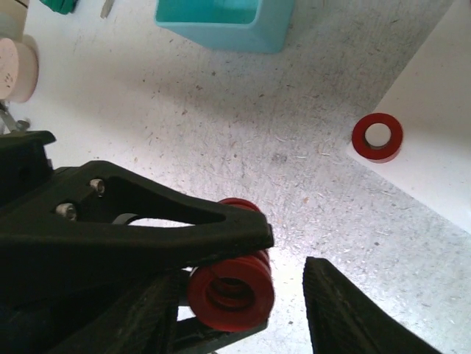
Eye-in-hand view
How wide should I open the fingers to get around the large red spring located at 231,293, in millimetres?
30 millimetres

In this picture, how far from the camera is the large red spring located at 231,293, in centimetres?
10.4 centimetres

